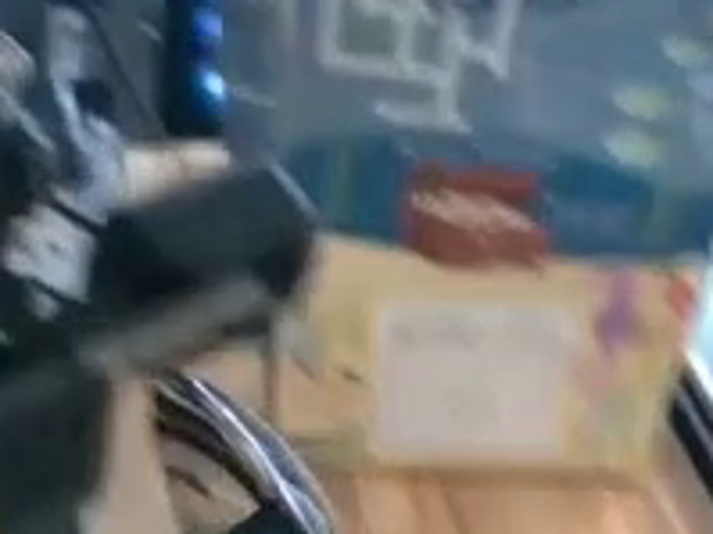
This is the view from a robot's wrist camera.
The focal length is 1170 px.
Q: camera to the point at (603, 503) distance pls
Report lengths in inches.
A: 24.2 in
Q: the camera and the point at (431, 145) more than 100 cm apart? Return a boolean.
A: false
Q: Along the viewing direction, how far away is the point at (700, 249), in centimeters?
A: 49.9 cm
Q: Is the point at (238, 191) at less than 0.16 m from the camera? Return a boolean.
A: false
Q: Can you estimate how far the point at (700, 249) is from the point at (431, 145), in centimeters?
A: 12.7 cm
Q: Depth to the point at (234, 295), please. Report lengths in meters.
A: 0.256 m
